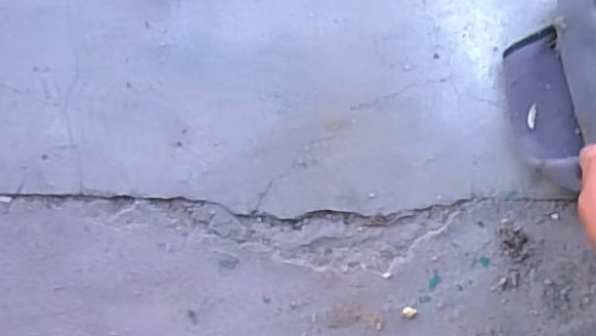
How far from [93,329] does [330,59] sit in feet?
1.190

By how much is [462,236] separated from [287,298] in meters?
0.184

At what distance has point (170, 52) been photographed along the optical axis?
1.990ft

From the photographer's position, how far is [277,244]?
1.929 feet

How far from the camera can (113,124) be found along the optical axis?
60.6 cm

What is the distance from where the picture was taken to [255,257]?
0.589 metres

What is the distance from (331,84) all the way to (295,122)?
0.053 m

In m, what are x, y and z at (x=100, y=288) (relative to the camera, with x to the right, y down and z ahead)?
(-0.199, 0.121, 0.606)

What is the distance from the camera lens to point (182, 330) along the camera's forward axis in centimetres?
59.8

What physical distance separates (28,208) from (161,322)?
0.582 ft

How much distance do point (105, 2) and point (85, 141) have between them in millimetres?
148

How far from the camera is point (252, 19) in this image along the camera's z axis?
1.974 feet

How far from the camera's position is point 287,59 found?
1.948 feet

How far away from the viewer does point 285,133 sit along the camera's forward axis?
1.928ft

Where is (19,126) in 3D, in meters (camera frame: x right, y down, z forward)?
(-0.284, -0.043, 0.613)

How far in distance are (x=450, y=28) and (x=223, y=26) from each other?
23.2 centimetres

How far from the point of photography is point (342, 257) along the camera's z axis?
0.583 meters

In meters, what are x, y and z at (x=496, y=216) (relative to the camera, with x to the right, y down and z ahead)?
(0.194, 0.047, 0.565)
